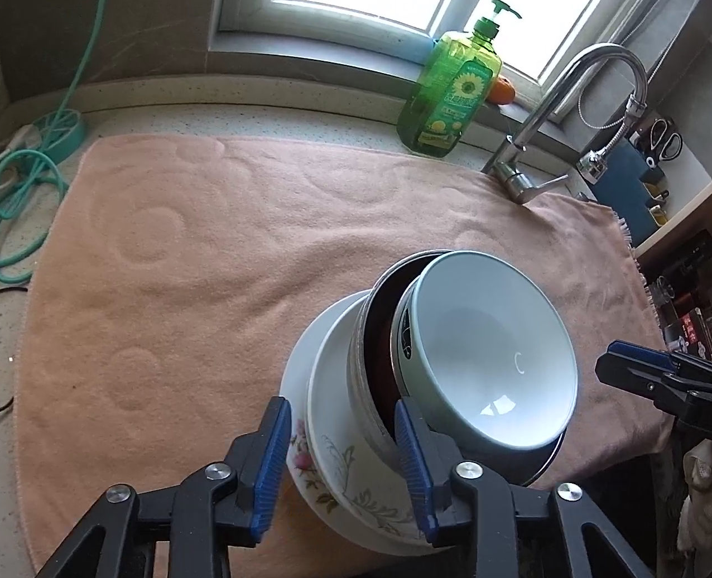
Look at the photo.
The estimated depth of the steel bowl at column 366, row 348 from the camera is 16 centimeters.
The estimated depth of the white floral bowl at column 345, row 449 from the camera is 19 centimeters.
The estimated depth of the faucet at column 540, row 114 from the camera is 38 centimeters.
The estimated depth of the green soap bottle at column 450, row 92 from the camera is 41 centimeters.
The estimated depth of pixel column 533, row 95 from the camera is 65 centimeters.
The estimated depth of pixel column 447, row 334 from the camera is 17 centimeters.
